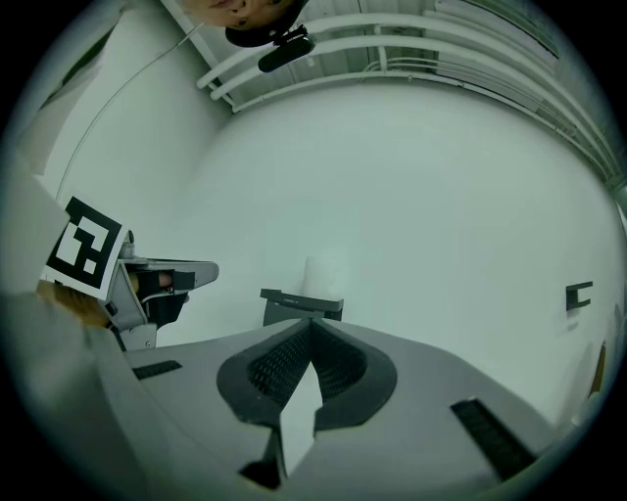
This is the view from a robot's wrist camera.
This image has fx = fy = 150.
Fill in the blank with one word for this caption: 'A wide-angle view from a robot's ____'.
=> Gripper
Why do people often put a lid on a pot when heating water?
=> A lid keeps heat and steam in, so the water boils sooner.
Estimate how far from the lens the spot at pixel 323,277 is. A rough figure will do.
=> approx. 34 cm
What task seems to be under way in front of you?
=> Someone seems to be using hand-held grippers to handle small items on a pale surface.
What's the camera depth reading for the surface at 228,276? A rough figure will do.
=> approx. 44 cm
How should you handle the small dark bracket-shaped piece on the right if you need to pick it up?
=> Close your jaws gently around its solid part and lift it slowly so that it doesn't slip.
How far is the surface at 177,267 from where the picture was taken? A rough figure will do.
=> approx. 12 cm
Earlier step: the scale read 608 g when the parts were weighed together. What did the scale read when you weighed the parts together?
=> 608 g
